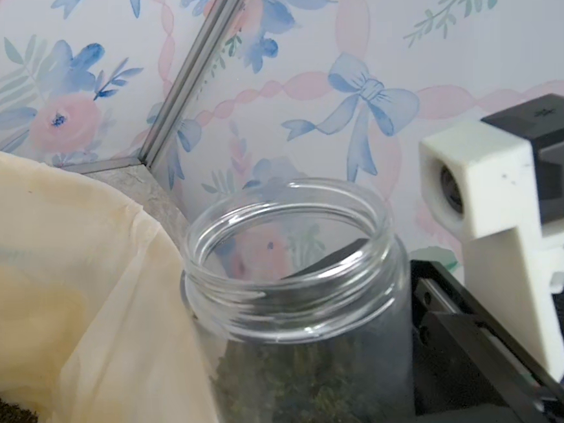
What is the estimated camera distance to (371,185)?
724mm

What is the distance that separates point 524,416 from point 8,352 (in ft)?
1.295

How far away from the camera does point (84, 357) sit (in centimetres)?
32.1

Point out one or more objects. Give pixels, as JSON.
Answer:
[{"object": "clear open jar", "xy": [294, 291]}]

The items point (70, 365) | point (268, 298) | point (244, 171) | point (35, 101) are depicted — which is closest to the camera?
point (268, 298)

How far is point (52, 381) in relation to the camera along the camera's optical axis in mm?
382

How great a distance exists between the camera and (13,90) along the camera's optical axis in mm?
554

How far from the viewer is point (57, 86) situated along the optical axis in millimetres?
610

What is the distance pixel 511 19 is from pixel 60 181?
0.567 metres

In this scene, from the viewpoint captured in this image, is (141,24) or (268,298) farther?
(141,24)

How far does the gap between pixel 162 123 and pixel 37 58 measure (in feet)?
1.092

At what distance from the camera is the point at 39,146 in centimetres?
66.4

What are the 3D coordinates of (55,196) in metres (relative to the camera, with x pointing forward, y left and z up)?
(0.288, 0.165, 0.010)

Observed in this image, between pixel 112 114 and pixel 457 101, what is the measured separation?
0.536m

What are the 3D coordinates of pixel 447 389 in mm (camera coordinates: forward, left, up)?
(193, -62, -66)

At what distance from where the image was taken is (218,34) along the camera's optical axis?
788mm

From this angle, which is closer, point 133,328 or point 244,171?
point 133,328

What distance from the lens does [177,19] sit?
2.368 feet
